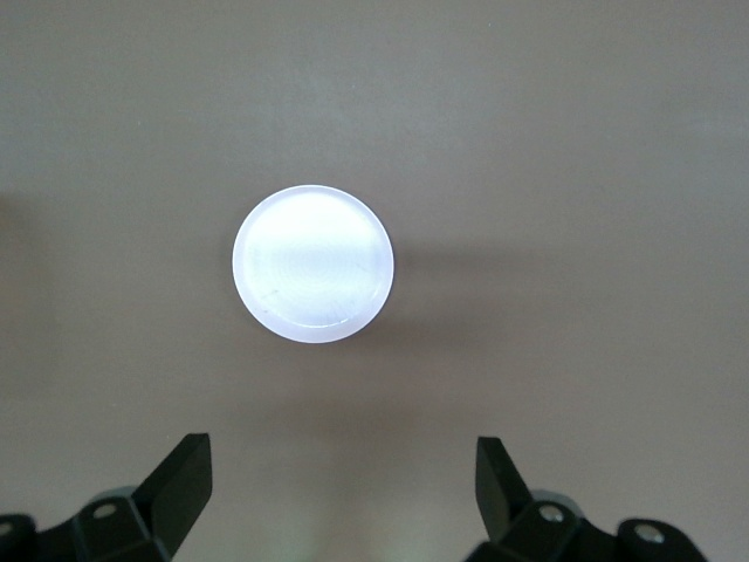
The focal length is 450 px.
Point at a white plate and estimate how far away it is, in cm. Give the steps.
Position in the image: (313, 251)
Edge pixels: (233, 264), (393, 264)
Span in the image = 393 - 233 = 160 px
Actual span ~ 18.4 cm
Distance = focal length * actual span / span in the image = 450 * 18.4 / 160 = 51.8 cm
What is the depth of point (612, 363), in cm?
56.3
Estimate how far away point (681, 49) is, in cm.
48.7
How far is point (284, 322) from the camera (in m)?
0.541
